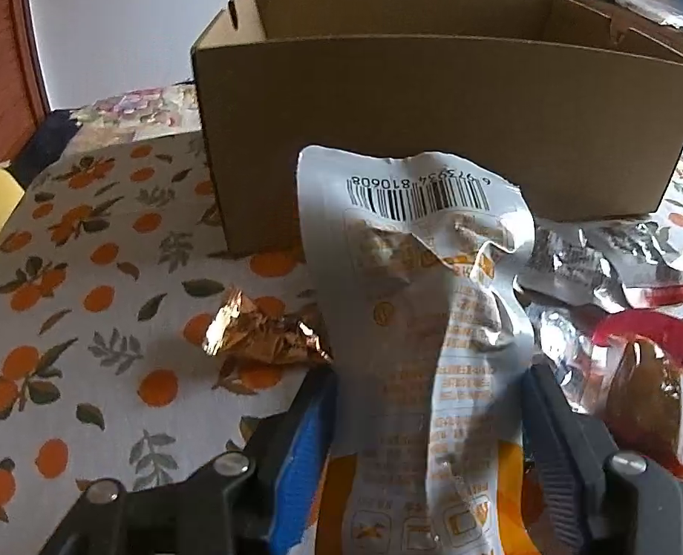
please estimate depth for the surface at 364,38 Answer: 17.9 cm
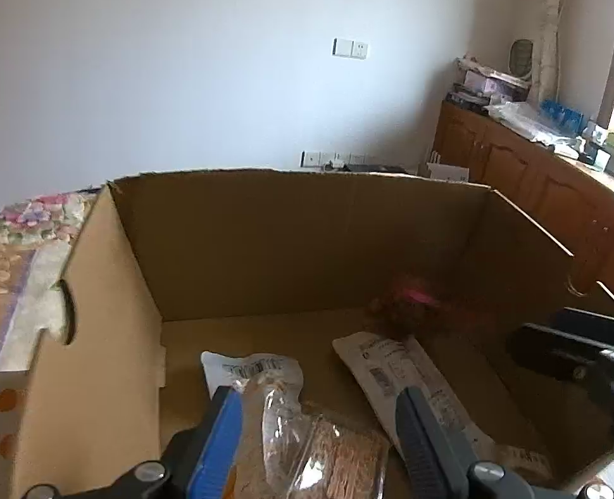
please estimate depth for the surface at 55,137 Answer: 153.1 cm
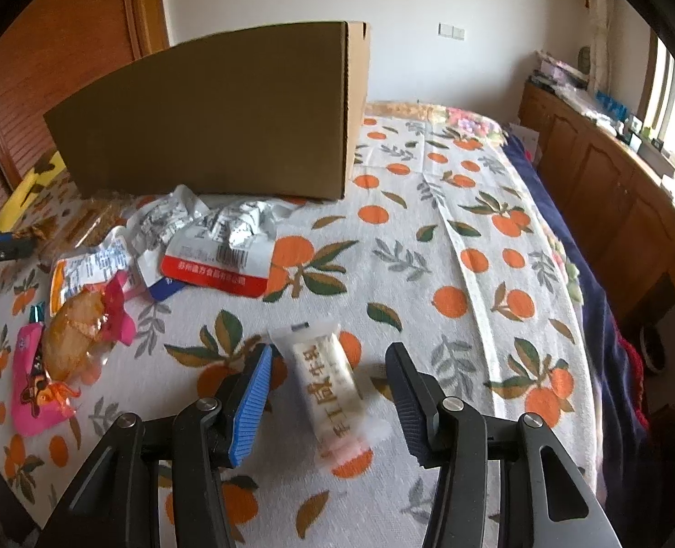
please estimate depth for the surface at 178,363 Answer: 12.0 cm
